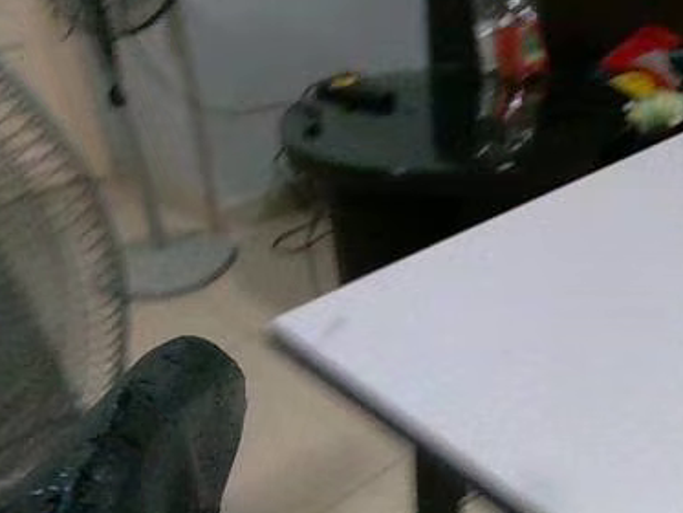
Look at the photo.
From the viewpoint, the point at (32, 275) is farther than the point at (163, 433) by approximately 0.448 m.
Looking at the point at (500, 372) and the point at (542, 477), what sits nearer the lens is the point at (542, 477).
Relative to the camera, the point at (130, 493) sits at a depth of 0.070 m.
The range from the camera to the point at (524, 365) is 0.347 m.
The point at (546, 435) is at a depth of 0.304 m.
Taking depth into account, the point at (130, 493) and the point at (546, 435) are 0.263 m apart.
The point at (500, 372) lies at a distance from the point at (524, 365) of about 0.013 m.
